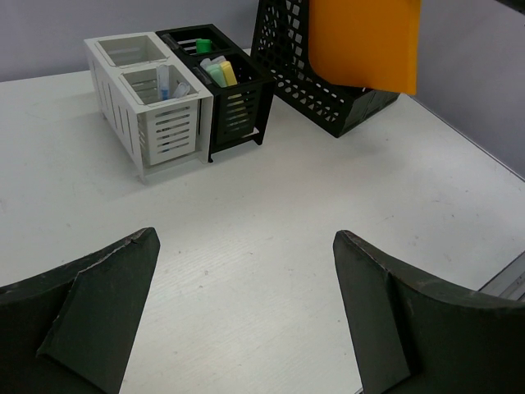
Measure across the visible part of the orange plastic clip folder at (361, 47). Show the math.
Real size ≈ 19.2 cm
Edge pixels: (309, 47), (417, 47)
Size in the image = 417 - 309 = 108 px
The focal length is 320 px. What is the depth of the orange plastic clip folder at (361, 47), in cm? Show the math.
Depth = focal length × real size / size in the image = 320 × 19.2 / 108 = 56.9 cm
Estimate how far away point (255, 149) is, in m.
0.567
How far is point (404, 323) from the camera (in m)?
0.078
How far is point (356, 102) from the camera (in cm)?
57.4
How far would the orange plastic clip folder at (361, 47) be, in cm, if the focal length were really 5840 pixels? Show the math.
Depth = focal length × real size / size in the image = 5840 × 19.2 / 108 = 1038.2 cm
